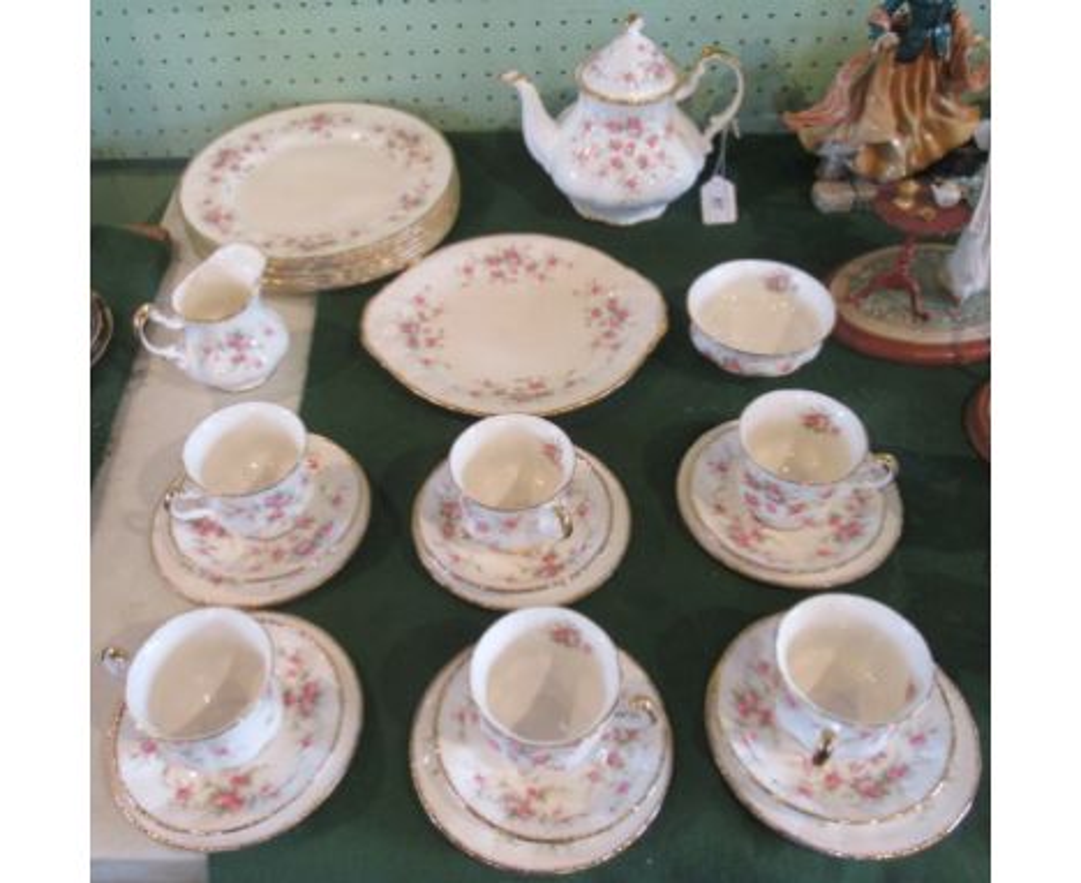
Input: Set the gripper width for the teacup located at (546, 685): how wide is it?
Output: roughly 9.4 cm
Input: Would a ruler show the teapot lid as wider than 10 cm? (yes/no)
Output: no
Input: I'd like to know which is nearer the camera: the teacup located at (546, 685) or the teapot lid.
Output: the teacup
